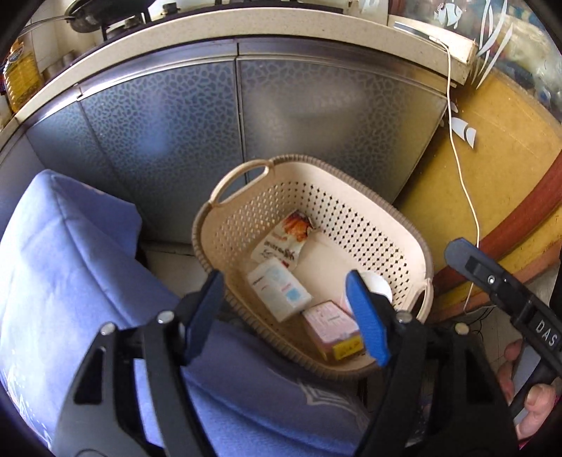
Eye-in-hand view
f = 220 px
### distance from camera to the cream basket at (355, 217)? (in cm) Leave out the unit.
33.4

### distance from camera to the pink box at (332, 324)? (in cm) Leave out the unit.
25.6

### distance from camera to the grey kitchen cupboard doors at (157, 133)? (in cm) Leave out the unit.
35.5

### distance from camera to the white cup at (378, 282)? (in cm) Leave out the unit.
29.3

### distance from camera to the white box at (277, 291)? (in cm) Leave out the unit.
31.8

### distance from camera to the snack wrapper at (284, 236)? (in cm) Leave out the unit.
39.2

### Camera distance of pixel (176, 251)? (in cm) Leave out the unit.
83.3

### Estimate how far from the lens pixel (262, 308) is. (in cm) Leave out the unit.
30.9

